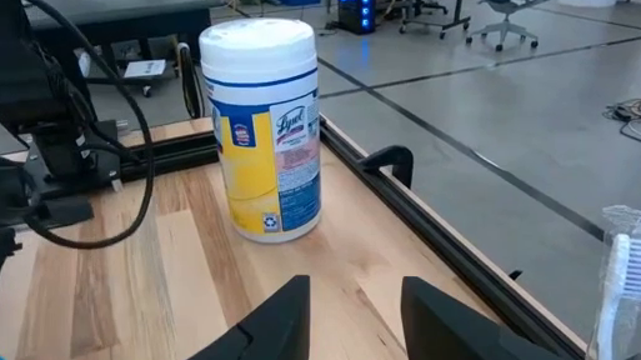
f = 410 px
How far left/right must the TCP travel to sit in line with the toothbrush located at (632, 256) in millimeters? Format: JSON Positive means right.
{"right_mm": 133}
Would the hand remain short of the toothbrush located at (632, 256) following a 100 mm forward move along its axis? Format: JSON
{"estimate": false}
